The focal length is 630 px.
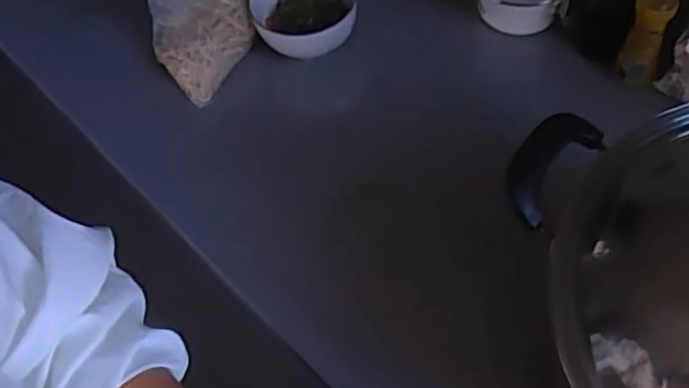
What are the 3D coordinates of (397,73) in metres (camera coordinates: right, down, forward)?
(0.078, -0.169, 0.897)

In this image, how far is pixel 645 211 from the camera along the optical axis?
0.445 metres

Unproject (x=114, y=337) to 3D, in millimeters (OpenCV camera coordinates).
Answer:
(-113, 72, 327)

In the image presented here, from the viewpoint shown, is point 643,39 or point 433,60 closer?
point 643,39

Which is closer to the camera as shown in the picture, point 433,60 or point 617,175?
point 617,175

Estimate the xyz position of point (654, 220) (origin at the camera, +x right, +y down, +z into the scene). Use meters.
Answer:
(0.234, 0.020, 0.450)

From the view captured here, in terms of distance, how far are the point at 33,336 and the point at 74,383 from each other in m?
0.031

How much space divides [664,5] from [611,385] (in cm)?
44.1

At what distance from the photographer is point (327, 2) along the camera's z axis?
0.849 metres

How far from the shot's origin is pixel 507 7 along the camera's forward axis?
2.494 ft

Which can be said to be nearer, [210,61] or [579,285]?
[579,285]

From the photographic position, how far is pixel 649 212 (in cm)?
44.6

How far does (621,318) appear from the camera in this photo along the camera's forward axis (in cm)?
43.2

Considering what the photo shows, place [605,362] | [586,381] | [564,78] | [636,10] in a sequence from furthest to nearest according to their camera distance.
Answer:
1. [564,78]
2. [636,10]
3. [605,362]
4. [586,381]

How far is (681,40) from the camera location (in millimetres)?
684

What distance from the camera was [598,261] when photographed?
0.443 meters

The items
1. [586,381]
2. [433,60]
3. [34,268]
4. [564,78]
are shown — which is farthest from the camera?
[433,60]

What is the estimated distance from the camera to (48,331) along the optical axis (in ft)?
0.983

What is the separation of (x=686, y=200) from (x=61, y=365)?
1.386ft

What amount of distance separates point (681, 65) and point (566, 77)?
140 mm

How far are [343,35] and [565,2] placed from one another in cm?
26.8

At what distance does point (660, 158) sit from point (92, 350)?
0.374 metres

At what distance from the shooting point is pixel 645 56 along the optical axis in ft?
2.303
